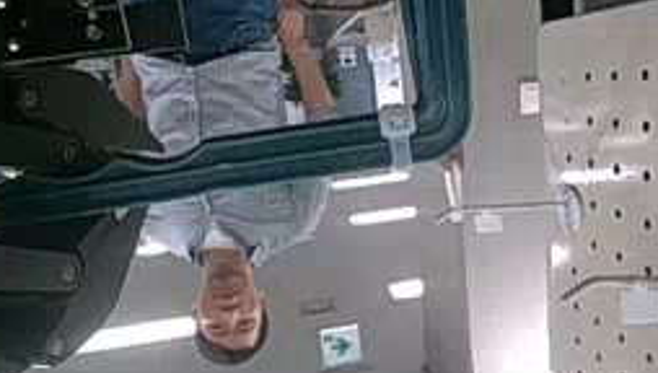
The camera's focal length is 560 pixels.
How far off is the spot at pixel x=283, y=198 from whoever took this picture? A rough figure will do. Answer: 142cm
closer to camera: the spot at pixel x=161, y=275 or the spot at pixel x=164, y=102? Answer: The spot at pixel x=164, y=102
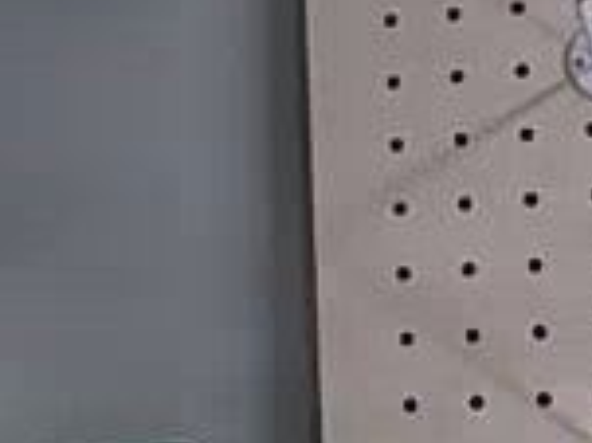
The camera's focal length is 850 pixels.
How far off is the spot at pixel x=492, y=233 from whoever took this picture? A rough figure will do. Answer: 37cm
